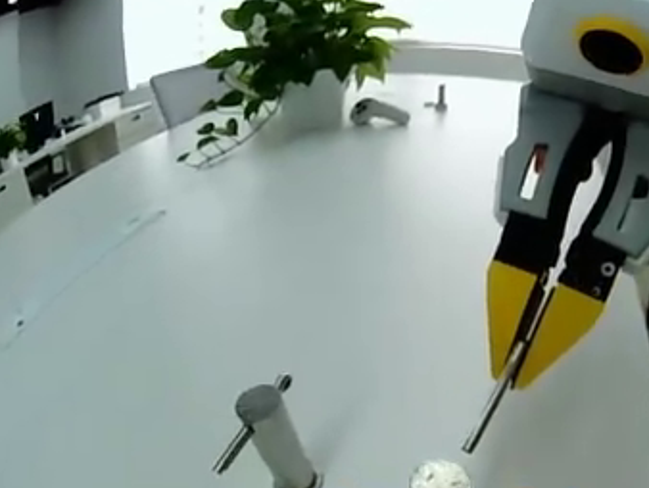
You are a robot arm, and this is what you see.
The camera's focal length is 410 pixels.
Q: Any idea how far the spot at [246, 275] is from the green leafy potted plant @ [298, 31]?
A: 57.7 centimetres
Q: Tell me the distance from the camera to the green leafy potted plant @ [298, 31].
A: 72.8 centimetres
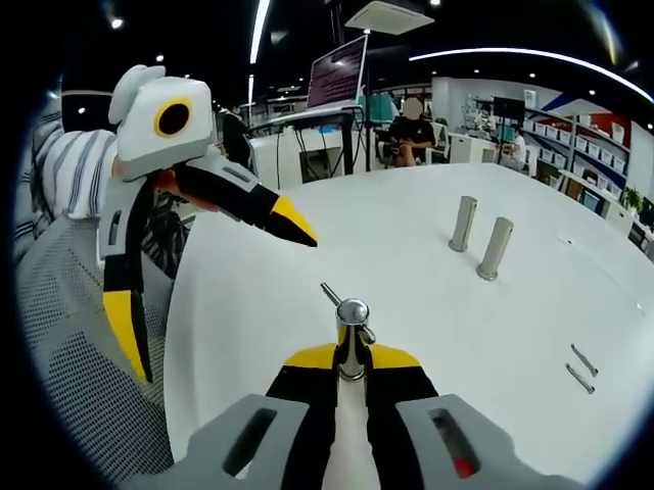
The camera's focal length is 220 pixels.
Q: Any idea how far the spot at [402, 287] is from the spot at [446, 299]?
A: 4.3 centimetres
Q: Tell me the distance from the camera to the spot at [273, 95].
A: 444.8 centimetres
